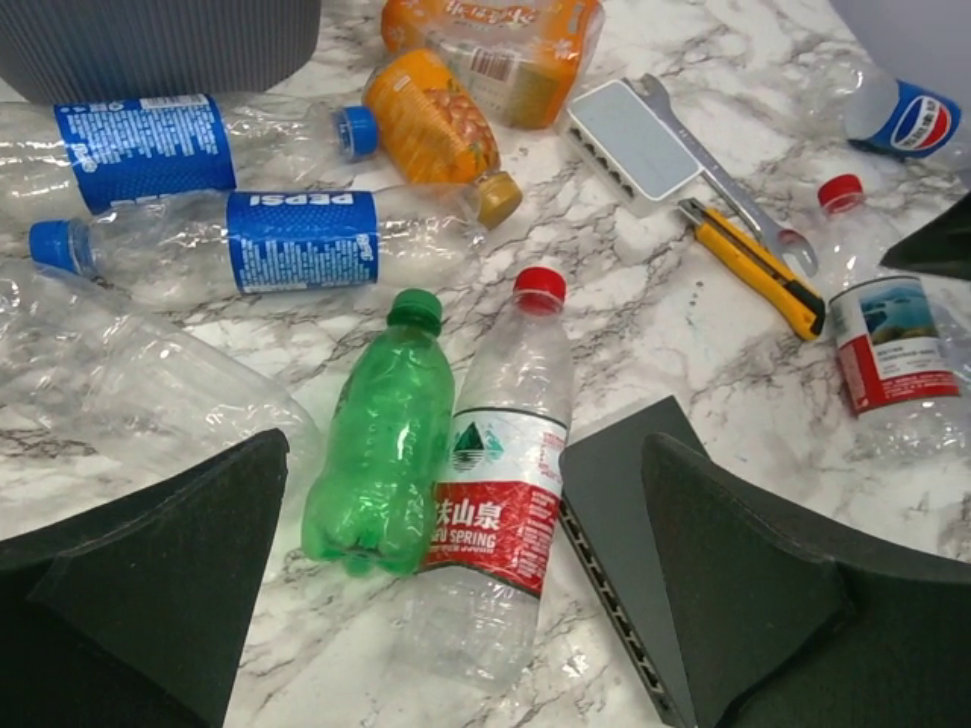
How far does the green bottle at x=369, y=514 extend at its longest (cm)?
15.8 centimetres

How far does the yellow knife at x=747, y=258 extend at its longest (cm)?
14.1 centimetres

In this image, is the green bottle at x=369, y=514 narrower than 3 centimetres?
no

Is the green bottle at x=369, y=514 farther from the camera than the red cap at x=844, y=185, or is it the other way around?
the red cap

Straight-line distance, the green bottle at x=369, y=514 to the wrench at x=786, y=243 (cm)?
40.3 centimetres

